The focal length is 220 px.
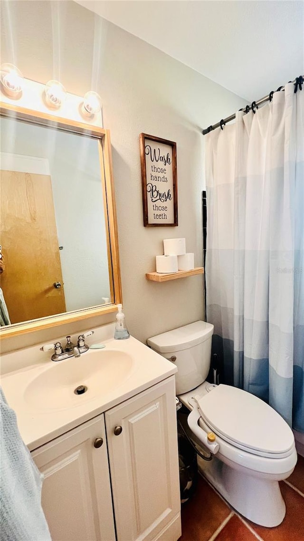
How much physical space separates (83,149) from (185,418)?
166 cm

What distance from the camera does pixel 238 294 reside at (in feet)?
4.61

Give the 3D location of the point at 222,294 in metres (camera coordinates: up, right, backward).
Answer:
(-0.17, 0.49, -1.53)

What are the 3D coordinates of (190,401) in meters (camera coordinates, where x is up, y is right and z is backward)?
(-0.74, 0.22, -1.23)

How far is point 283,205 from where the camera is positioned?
1154mm

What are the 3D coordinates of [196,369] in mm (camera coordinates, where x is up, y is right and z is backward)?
(-586, 264, -1290)

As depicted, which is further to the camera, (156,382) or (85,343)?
(85,343)

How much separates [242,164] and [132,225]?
2.55 ft

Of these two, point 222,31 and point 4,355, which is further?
point 222,31

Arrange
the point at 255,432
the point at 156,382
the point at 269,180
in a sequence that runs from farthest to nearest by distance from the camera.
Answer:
1. the point at 269,180
2. the point at 255,432
3. the point at 156,382

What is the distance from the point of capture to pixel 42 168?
959 mm

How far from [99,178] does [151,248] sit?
1.51 feet

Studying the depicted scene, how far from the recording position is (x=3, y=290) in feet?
2.99

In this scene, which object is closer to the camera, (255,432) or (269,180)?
(255,432)

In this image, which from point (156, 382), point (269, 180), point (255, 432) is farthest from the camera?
point (269, 180)

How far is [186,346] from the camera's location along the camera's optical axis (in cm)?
123

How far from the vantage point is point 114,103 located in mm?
1091

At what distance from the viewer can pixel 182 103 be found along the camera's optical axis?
52.7 inches

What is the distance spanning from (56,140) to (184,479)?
182cm

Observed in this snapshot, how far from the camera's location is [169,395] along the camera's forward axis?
34.4 inches

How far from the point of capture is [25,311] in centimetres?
94

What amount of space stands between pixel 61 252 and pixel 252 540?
160 cm

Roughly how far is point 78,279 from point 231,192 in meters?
1.10
